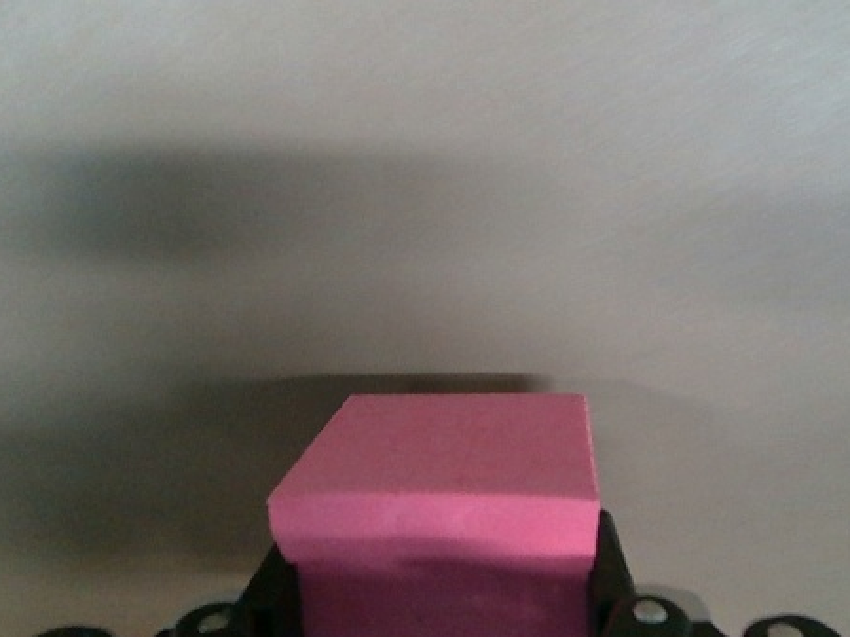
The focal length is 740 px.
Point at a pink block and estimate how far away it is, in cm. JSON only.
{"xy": [433, 518], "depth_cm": 12.8}
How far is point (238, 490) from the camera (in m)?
0.218
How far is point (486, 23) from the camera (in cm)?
19.0
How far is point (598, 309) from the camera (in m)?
0.203
